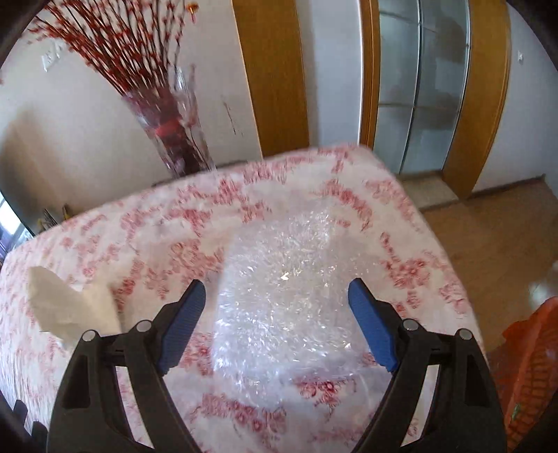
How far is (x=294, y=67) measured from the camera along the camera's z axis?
1.568ft

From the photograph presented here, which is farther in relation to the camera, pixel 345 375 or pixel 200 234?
pixel 200 234

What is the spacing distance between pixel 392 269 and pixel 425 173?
61.60 inches

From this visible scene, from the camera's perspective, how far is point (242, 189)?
0.23 metres

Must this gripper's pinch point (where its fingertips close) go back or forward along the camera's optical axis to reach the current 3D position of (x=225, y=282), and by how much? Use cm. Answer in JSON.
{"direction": "forward", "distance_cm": 3.5}

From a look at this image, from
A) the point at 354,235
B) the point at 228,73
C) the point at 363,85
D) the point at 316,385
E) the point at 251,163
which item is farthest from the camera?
the point at 363,85

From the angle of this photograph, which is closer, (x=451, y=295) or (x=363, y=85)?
(x=451, y=295)

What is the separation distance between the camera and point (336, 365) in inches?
4.48

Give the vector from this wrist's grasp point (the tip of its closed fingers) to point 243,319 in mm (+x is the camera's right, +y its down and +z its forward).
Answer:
(-26, 29, 13)

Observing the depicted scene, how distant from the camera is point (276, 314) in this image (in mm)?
143

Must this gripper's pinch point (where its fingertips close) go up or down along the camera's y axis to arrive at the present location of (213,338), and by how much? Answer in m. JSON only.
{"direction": "down", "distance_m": 0.043}

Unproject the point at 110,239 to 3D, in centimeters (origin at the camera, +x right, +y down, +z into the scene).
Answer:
(-21.8, 1.5, 21.6)

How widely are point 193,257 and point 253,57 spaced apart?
552mm

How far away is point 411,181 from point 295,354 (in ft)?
5.07

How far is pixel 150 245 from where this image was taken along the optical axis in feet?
0.65

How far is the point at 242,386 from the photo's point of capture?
111 mm

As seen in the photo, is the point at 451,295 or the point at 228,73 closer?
the point at 451,295

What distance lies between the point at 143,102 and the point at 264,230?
275 millimetres

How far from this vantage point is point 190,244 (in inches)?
7.62

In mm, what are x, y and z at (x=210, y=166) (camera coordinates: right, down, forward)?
(-130, -119, 387)

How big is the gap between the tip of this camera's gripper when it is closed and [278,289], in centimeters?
2.8

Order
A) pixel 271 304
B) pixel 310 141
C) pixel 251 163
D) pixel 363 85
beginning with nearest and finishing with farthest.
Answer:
pixel 271 304, pixel 251 163, pixel 363 85, pixel 310 141

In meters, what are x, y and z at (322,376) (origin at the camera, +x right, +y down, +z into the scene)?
(0.029, 0.095, 0.110)

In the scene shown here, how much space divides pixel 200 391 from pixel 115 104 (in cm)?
75.7

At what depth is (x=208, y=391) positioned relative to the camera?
10.8 centimetres

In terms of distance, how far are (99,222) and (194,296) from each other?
274 mm

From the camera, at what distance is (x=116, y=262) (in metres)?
0.19
